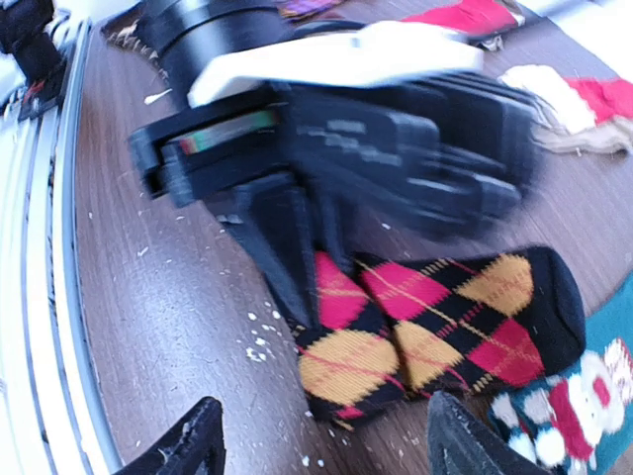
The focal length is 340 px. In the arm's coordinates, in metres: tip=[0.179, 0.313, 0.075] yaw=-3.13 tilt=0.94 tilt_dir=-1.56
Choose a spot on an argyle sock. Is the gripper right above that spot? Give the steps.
Argyle sock: at (489, 324)
Where the gripper would land: (326, 415)
Error right in the image: about 0.083 m
Error up in the image: about 0.038 m
Image right, in the arm's axes = (cos(yaw), sin(yaw)) = (cos(-3.13), sin(-3.13)) = (-1.000, -0.012)
Image up, in the arm's axes = (-sin(yaw), cos(yaw)) = (0.012, -1.000)
Move = error right * image right + error up * image up = 0.083 * (-1.000, -0.012) + 0.038 * (0.012, -1.000) = (-0.083, -0.039) m
New position = tip + move = (0.179, 0.313) + (-0.083, -0.039) = (0.096, 0.274) m
Length of the move = sqrt((-0.083)^2 + (-0.039)^2) = 0.092 m
Lined up (within 0.02 m)? 0.092 >= 0.02, so no
